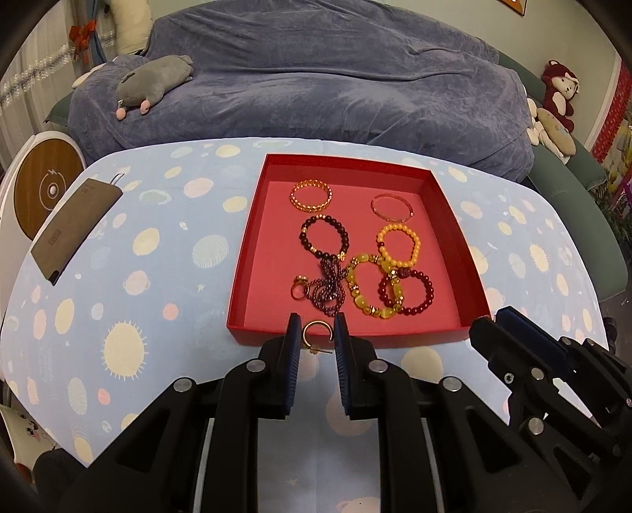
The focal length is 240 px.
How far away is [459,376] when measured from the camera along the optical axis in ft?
0.666

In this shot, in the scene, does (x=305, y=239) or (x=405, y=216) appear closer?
(x=305, y=239)

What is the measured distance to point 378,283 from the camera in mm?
259

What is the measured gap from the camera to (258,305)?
0.232 meters

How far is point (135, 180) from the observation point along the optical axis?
13.34 inches

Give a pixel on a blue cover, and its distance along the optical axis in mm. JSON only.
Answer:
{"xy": [316, 79], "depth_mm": 804}

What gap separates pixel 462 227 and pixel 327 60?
1048 millimetres

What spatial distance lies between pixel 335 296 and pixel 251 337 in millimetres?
95

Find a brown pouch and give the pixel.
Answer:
[71, 229]

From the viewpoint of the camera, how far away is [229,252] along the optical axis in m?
0.269

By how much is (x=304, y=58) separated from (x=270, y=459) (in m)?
1.317

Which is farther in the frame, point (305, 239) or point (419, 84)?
point (419, 84)

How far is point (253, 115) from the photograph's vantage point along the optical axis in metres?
0.718

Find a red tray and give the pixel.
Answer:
[253,241]

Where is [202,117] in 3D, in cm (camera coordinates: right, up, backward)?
(-40.9, 50.3, -70.2)

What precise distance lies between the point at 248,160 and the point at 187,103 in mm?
637

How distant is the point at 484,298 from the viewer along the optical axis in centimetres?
20.0

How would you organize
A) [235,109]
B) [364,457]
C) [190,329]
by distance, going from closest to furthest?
[364,457] < [190,329] < [235,109]

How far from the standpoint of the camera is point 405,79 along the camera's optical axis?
0.899m

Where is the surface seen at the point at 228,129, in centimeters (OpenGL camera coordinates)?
(-31.1, 45.3, -74.1)

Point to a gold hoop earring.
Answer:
(311,332)
